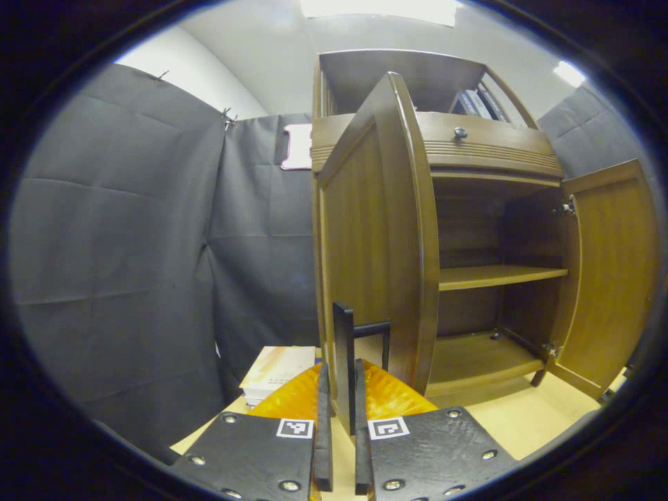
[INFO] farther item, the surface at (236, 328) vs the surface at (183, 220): The surface at (236, 328)
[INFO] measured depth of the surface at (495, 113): 484 mm
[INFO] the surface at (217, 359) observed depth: 895 mm
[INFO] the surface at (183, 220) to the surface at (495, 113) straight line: 1403 mm
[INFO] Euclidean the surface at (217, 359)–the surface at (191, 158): 1216 mm
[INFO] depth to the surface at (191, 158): 944 mm
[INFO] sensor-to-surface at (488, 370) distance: 433 mm
